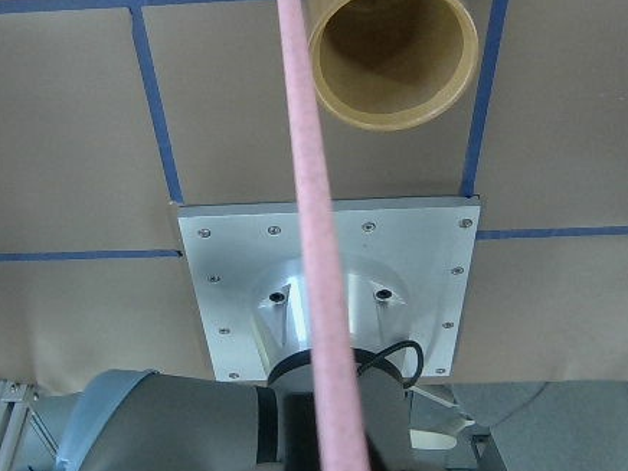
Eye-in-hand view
When point column 582, row 458 and point column 278, row 147 are compared by distance to the camera, the closer is point column 278, row 147.
Point column 618, row 287 is at a depth of 640 mm.
Point column 471, row 304 lies at a distance from point column 582, row 458 of about 503 mm.
